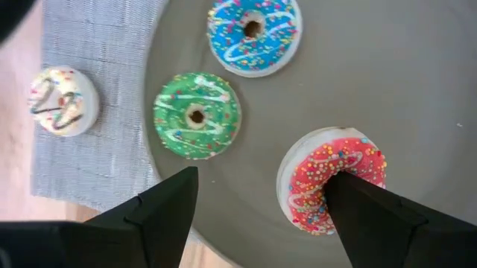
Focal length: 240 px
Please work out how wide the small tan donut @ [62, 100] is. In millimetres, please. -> roughly 47 mm
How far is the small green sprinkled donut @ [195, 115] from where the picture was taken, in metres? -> The camera is 0.135 m from the small green sprinkled donut @ [195, 115].
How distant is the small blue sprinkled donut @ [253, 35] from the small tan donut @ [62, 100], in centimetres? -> About 13.3 cm, straight-line.
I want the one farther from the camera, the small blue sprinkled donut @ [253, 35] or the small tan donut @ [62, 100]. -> I think the small tan donut.
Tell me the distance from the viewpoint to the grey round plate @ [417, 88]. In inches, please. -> About 4.8 in from the camera.
